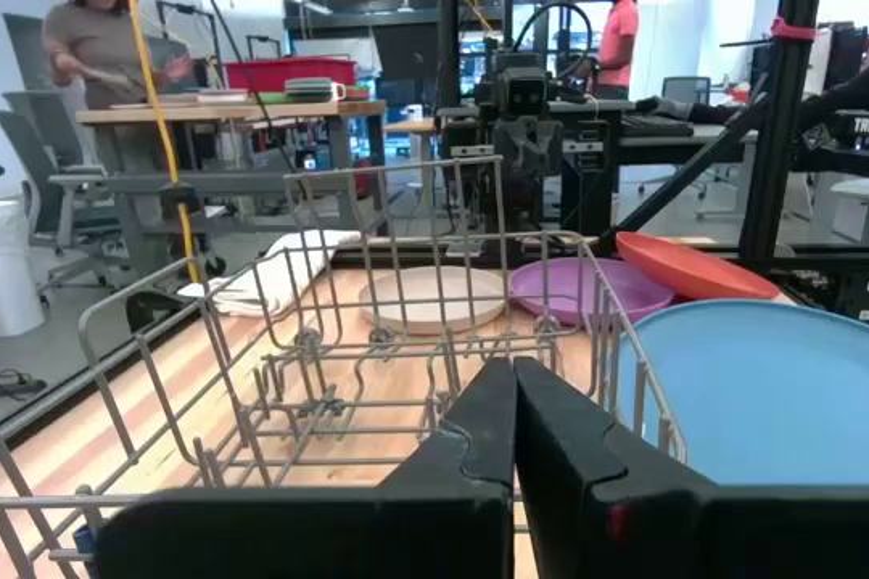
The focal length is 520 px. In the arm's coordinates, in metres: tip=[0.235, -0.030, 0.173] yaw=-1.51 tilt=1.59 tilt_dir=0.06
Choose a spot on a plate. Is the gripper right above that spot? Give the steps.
Plate: pixel (813, 402)
Where the gripper would land: below the picture
Gap right in the picture: about 0.266 m
Gap up in the picture: about 0.275 m
Picture right, in the arm's axes = (cos(yaw), sin(yaw)) = (cos(-1.51), sin(-1.51)) = (0.061, -0.998)
Picture up, in the arm's axes = (-sin(yaw), cos(yaw)) = (0.998, 0.061)
Move = gap right * picture right + gap up * picture up = 0.266 * (0.061, -0.998) + 0.275 * (0.998, 0.061) = (0.291, -0.249) m
Goal = tip + move = (0.235, -0.030) + (0.291, -0.249) = (0.526, -0.279) m
Distance to move = sqrt(0.291^2 + (-0.249)^2) = 0.383 m
Lined up (within 0.02 m)? 0.383 >= 0.02, so no
